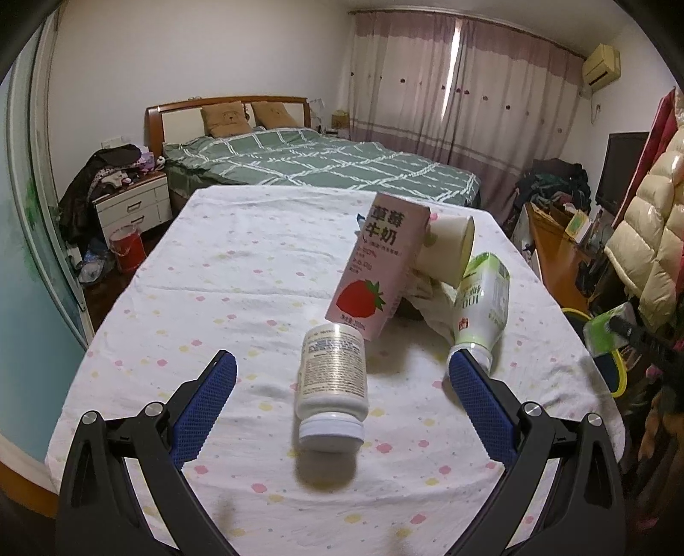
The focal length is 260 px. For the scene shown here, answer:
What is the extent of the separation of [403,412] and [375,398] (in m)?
0.026

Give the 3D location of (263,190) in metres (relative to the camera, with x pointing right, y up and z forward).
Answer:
(-0.145, 0.175, 0.469)

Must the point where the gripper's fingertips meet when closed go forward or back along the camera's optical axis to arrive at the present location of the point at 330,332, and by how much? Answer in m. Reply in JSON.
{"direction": "forward", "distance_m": 0.055}

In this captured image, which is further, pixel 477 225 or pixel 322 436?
pixel 477 225

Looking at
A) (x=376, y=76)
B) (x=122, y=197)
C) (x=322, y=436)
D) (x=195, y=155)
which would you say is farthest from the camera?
(x=376, y=76)

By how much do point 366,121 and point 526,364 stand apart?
355.5 cm

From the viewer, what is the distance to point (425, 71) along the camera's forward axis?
7.500 feet

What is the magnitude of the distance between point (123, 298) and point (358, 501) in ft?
1.033

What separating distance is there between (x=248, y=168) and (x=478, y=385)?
1.511 metres

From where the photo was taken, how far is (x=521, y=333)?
0.263 metres

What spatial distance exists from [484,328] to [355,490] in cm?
16.9

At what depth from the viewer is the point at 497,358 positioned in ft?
0.760

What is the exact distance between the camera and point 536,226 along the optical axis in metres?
1.268

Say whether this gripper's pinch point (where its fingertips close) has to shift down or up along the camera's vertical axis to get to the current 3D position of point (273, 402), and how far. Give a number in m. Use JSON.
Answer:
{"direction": "down", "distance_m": 0.055}

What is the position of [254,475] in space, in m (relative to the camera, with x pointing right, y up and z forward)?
(-0.056, -0.126, 0.132)

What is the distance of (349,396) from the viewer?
148 mm

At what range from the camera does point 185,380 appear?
7.06 inches

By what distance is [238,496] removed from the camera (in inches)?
4.60

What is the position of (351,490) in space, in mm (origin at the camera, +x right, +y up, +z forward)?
(8, -135, 132)

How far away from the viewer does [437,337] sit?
0.827 ft

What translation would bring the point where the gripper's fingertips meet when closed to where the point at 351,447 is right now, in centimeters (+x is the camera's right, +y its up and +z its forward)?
(0.8, -6.8, 1.1)

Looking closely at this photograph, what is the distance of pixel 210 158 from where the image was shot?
149.7 centimetres

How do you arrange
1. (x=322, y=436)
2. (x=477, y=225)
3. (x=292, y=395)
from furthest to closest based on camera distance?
1. (x=477, y=225)
2. (x=292, y=395)
3. (x=322, y=436)

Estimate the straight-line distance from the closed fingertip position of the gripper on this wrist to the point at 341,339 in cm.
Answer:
5.0

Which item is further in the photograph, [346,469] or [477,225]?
[477,225]

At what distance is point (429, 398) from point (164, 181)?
203.8cm
